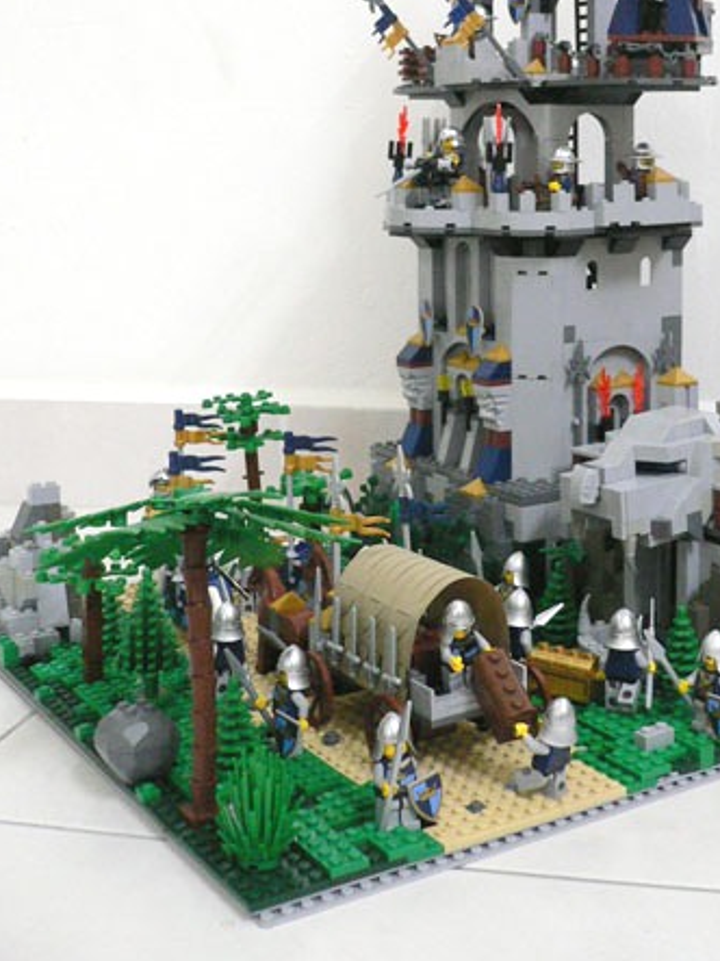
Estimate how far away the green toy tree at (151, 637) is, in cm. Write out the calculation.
Edge pixels: (136, 583), (170, 703)
Real span ~ 5.9 cm
Span in pixels = sqrt((170 - 136)**2 + (703 - 583)**2) = 125 px
Focal length ~ 1400 px
Depth = focal length * real span / span in pixels = 1400 * 5.9 / 125 = 66.1 cm
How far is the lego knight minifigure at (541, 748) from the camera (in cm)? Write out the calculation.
Edge pixels: (566, 698), (532, 795)
Real span ~ 4.2 cm
Span in pixels = sqrt((566 - 532)**2 + (795 - 698)**2) = 103 px
Depth = focal length * real span / span in pixels = 1400 * 4.2 / 103 = 57.1 cm
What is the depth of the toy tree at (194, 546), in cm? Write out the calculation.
Edge pixels: (378, 518), (196, 823)
Real span ~ 14.0 cm
Span in pixels = sqrt((378 - 196)**2 + (823 - 518)**2) = 355 px
Depth = focal length * real span / span in pixels = 1400 * 14.0 / 355 = 55.2 cm
